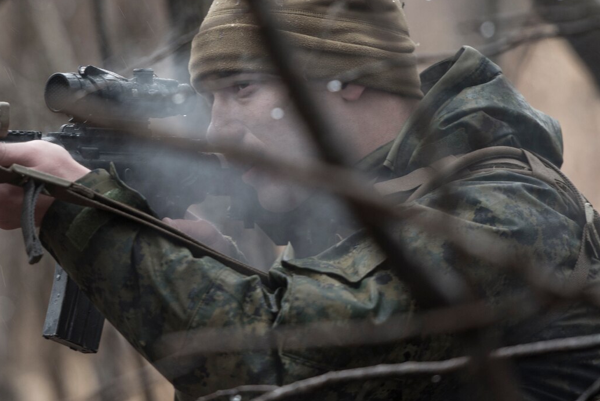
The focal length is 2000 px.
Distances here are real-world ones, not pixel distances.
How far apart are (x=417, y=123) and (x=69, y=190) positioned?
69cm

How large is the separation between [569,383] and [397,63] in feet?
2.12

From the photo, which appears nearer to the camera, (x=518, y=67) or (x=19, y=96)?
(x=518, y=67)

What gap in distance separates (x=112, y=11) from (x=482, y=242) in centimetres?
989

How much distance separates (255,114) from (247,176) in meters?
0.28

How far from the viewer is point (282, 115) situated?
3936 millimetres

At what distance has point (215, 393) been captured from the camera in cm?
280

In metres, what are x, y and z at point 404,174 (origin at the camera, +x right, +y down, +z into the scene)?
(0.20, -0.05, 3.88)

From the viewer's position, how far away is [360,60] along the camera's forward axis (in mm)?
4061

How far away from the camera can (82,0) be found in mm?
12564

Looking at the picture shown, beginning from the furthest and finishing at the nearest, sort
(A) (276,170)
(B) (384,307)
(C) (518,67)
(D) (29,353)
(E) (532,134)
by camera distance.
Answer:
(D) (29,353) > (C) (518,67) > (E) (532,134) > (B) (384,307) > (A) (276,170)

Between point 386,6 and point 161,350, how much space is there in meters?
1.07

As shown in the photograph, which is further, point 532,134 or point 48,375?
point 48,375

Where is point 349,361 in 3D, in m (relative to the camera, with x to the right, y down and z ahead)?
(0.08, 0.26, 3.27)

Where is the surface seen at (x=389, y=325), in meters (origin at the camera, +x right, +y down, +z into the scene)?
(0.14, 0.20, 3.23)

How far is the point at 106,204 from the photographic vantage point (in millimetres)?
3619

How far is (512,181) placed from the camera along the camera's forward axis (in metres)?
3.53

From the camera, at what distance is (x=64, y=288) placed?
4.14m

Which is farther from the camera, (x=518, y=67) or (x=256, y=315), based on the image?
(x=518, y=67)

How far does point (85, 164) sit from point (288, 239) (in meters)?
0.49

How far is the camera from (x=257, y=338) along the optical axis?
2.19 meters

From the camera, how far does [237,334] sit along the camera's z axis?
10.8ft

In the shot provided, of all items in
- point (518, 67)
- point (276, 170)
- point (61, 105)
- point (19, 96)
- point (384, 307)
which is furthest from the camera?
point (19, 96)
